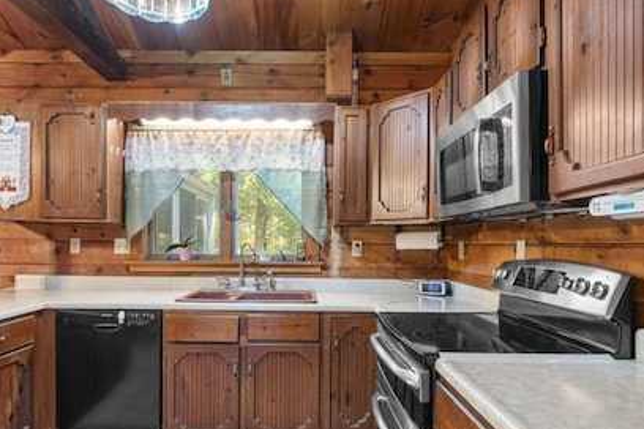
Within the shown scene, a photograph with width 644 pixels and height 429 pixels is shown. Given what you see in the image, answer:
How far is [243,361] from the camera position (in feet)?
7.87

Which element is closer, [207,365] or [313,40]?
[207,365]

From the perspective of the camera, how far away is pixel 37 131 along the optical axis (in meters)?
2.63

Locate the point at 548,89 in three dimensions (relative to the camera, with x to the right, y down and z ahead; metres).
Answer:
(0.67, -0.38, 1.37)

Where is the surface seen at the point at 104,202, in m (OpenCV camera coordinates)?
(-1.34, -0.07, 2.67)

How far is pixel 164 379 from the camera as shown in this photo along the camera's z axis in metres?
2.38

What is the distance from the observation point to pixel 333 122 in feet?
9.68

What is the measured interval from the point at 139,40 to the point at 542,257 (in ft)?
8.89

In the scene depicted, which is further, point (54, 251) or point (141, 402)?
point (54, 251)

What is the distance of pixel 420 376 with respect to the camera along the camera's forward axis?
4.46 feet

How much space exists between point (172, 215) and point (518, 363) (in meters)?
2.49

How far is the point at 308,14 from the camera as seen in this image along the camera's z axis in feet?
9.04

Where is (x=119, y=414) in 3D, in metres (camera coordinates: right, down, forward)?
(-1.12, 1.10, 2.38)

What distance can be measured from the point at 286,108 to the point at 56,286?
1.95 meters

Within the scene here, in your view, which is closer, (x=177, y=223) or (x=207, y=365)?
(x=207, y=365)

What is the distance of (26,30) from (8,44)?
23cm

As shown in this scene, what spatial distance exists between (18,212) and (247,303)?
1.54 m

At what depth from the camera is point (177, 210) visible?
10.3 ft

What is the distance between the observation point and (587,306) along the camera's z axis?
1429 millimetres

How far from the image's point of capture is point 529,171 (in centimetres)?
140

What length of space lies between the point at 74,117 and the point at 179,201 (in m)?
0.84
